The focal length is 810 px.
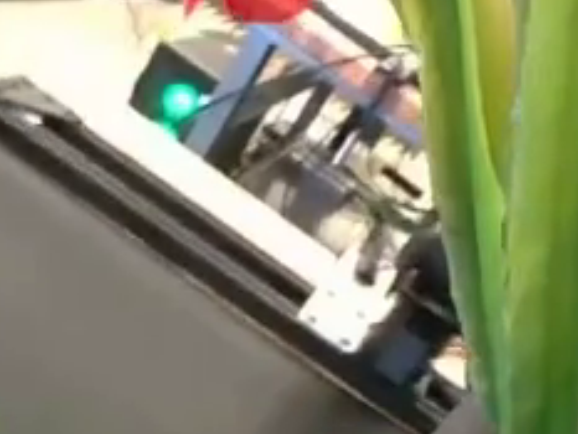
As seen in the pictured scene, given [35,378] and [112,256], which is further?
[112,256]

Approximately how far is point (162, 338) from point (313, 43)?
3.786ft

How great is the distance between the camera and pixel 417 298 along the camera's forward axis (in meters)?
0.604

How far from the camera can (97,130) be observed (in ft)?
2.339

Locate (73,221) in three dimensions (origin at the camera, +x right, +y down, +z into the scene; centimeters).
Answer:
(-15.0, 0.5, 61.7)

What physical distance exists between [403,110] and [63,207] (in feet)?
3.391

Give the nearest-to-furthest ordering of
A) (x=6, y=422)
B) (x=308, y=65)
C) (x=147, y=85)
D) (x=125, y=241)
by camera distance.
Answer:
1. (x=6, y=422)
2. (x=125, y=241)
3. (x=308, y=65)
4. (x=147, y=85)

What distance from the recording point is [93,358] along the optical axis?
505 mm

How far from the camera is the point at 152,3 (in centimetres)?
401.0

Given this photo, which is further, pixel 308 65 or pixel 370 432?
pixel 308 65

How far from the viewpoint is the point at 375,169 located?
10.142 feet

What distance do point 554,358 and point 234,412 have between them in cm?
47.2

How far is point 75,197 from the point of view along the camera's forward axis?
64.1 centimetres

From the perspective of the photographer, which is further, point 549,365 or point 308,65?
point 308,65

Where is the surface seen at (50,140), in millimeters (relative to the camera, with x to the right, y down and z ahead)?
(-176, -56, 666)

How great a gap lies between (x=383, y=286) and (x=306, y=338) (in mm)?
140

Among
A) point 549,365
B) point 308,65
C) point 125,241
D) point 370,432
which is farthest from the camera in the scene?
point 308,65

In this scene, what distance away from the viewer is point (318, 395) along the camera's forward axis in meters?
0.585

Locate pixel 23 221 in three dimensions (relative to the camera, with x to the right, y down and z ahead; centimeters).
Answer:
(-17.4, 0.5, 58.6)

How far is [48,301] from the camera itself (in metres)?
0.530

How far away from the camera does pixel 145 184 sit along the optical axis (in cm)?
69.1

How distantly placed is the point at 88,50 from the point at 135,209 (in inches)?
106.08

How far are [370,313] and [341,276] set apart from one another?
0.156 feet
